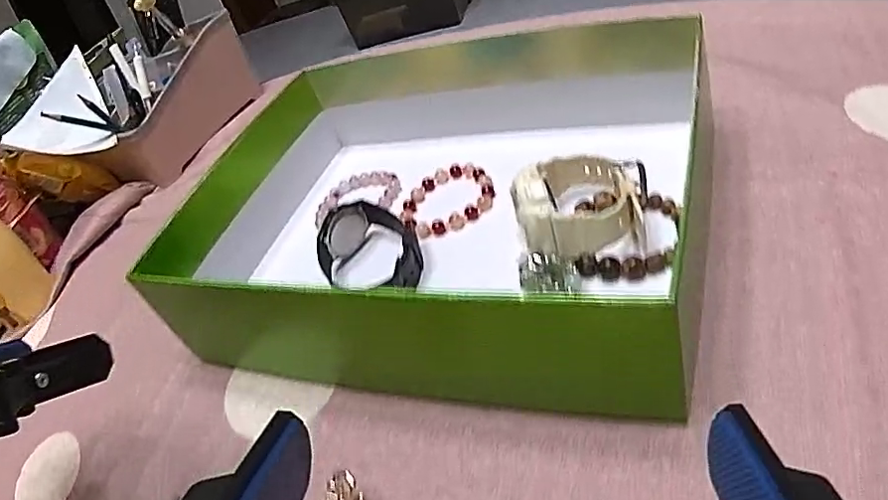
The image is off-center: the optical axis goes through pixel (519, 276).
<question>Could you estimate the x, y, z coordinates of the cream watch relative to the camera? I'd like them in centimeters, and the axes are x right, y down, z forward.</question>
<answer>(2.3, -0.9, 28.0)</answer>
